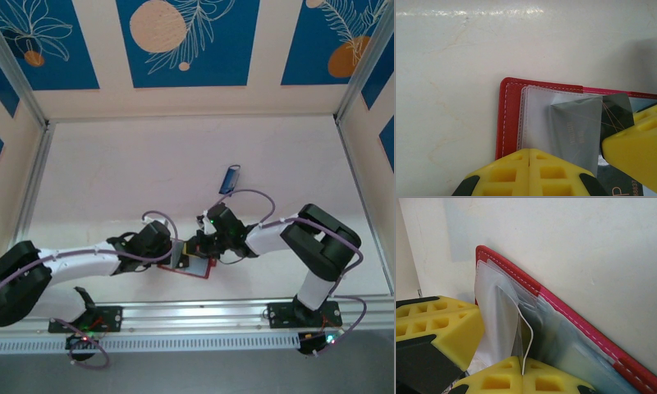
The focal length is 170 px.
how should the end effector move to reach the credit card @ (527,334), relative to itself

right by 2 millimeters, up by 18 millimeters and forward by 4 millimeters

